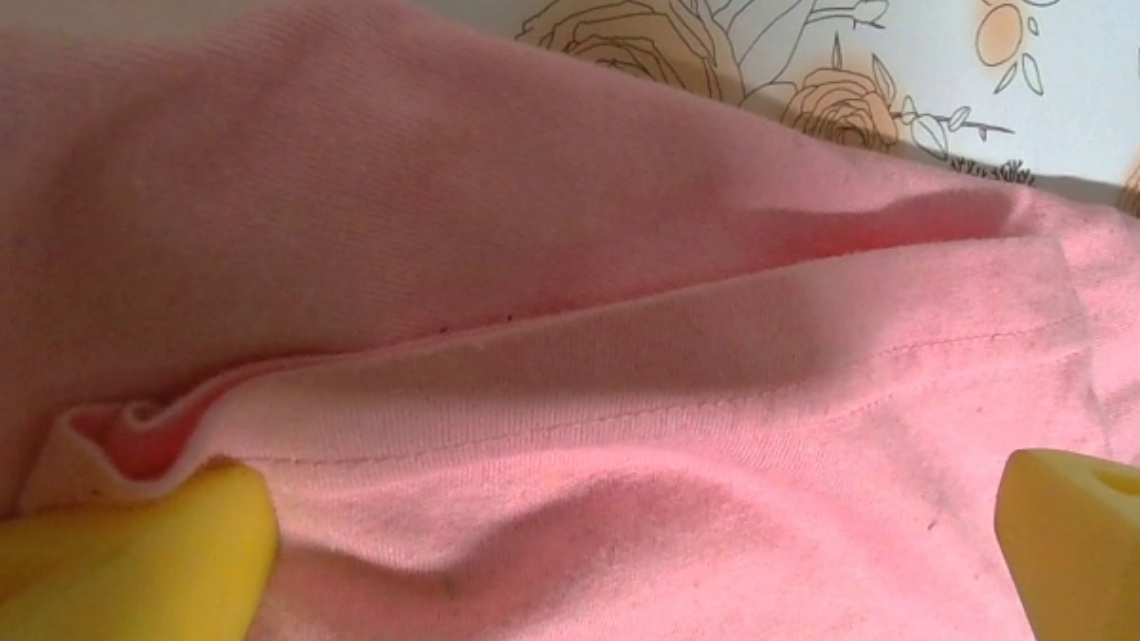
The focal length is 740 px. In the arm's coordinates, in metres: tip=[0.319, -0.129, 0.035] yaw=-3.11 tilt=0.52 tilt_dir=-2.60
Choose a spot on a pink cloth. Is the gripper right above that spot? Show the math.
Pink cloth: pixel (604, 370)
Spot straight below the gripper: (588, 447)
Offset right in the image ~ 0.004 m
Offset up in the image ~ 0.010 m
Image right, in the arm's axes = (cos(yaw), sin(yaw)) = (cos(-3.11), sin(-3.11)) = (-1.000, -0.032)
Image up, in the arm's axes = (-sin(yaw), cos(yaw)) = (0.032, -1.000)
Move = offset right * image right + offset up * image up = 0.004 * (-1.000, -0.032) + 0.010 * (0.032, -1.000) = (-0.004, -0.010) m
Goal = tip + move = (0.319, -0.129) + (-0.004, -0.010) = (0.315, -0.139) m
Distance to move = sqrt((-0.004)**2 + (-0.010)**2) = 0.011 m
Lined up (within 0.02 m)? 0.011 < 0.02, so yes
